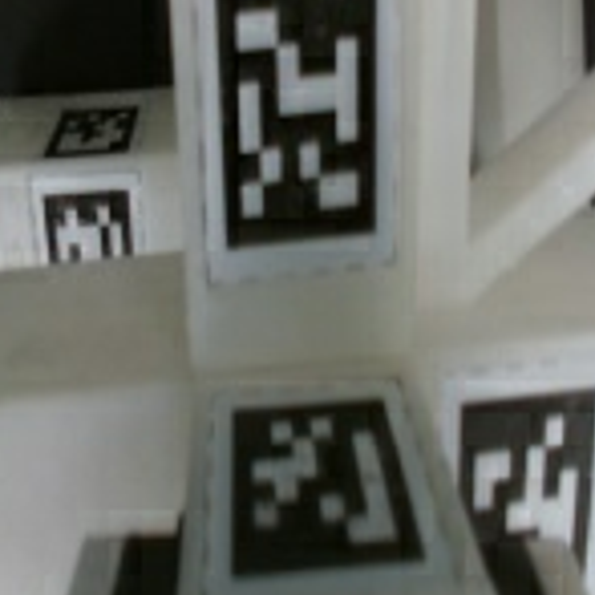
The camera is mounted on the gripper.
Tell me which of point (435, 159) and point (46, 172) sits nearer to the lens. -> point (435, 159)
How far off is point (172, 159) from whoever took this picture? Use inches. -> 5.4 inches
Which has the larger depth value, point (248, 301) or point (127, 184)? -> point (127, 184)
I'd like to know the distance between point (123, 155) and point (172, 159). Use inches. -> 0.4 inches
